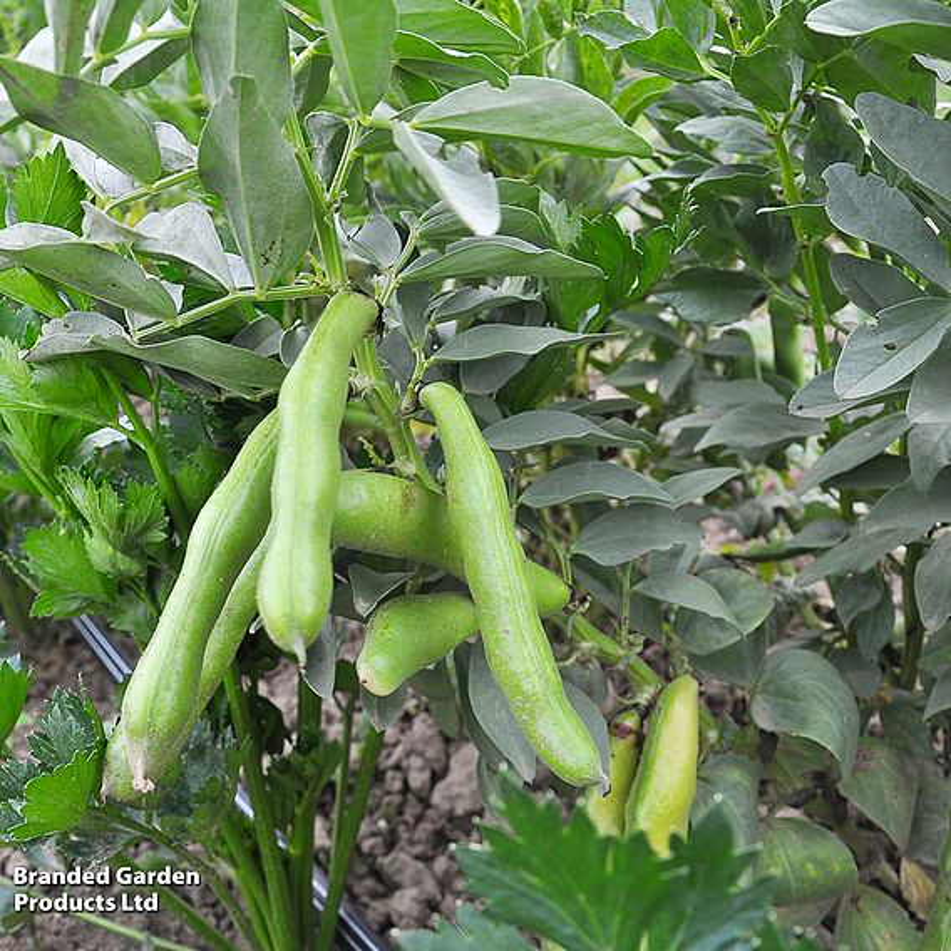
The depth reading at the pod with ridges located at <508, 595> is 53.2 centimetres.
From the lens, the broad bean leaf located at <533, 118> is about 51.7 centimetres away.
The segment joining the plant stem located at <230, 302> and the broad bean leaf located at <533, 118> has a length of 11.5 centimetres.
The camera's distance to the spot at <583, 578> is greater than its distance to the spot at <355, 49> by 20.0 centimetres.
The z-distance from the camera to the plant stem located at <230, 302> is 55.0 centimetres.
